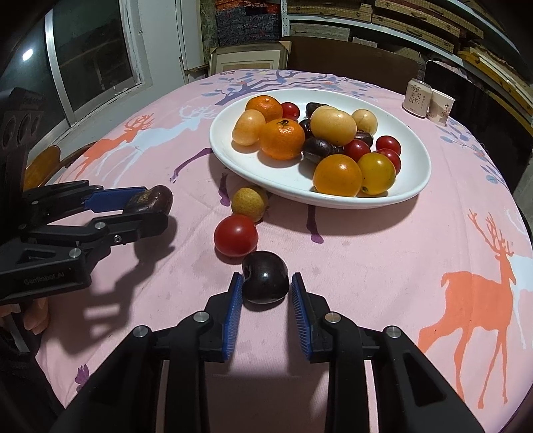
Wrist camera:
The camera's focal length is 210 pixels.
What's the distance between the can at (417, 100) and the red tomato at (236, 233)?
19.9 in

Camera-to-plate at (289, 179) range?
7.3 in

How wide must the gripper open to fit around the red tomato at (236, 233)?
1.2 in

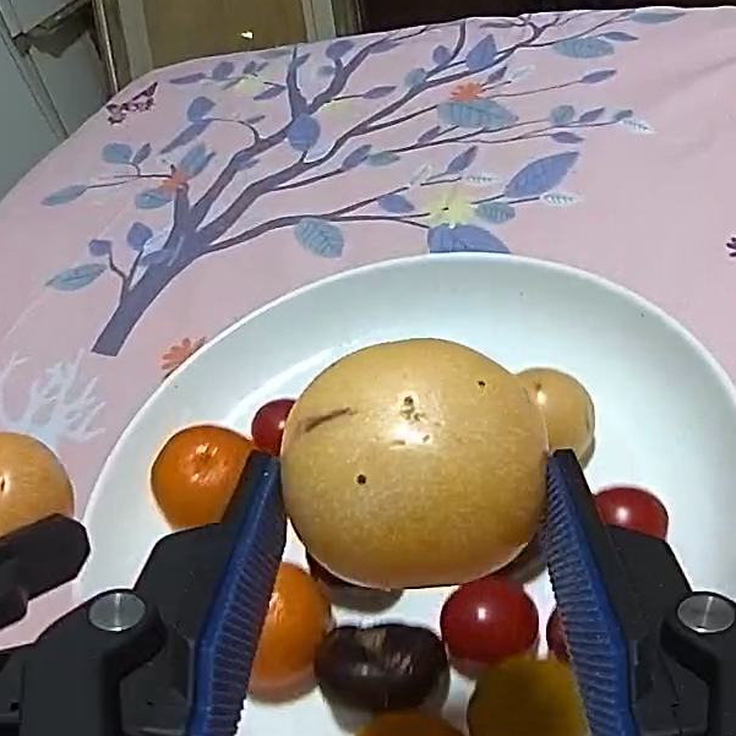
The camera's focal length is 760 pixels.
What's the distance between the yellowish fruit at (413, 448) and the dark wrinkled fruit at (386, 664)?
5.4 in

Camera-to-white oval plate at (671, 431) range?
10.6 in

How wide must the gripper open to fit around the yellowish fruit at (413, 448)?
1.5 in

